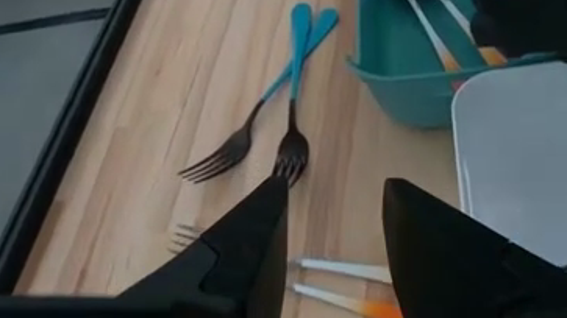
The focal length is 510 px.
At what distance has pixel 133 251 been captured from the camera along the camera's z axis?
407 mm

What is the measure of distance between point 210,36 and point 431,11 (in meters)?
0.221

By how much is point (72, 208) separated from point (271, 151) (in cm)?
18.8

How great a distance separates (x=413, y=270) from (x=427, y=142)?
0.283 meters

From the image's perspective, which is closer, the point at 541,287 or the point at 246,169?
the point at 541,287

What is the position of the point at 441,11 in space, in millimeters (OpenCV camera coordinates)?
(129, -121, 402)

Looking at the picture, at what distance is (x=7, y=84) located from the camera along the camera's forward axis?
7.102 ft

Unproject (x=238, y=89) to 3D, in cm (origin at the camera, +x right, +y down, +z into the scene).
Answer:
(-4.1, -6.3, 45.5)

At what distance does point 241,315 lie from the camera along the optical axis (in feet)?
0.192

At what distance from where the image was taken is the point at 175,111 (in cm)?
47.0

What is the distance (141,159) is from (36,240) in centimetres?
11.3

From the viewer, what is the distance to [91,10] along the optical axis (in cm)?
224.7

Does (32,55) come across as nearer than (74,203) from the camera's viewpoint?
No

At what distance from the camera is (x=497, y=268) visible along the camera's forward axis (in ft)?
0.219

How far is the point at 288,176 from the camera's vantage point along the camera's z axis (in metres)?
0.382

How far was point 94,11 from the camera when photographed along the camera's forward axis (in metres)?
2.223

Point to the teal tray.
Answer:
(397, 89)

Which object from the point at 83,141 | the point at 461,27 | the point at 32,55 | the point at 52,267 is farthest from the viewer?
the point at 32,55
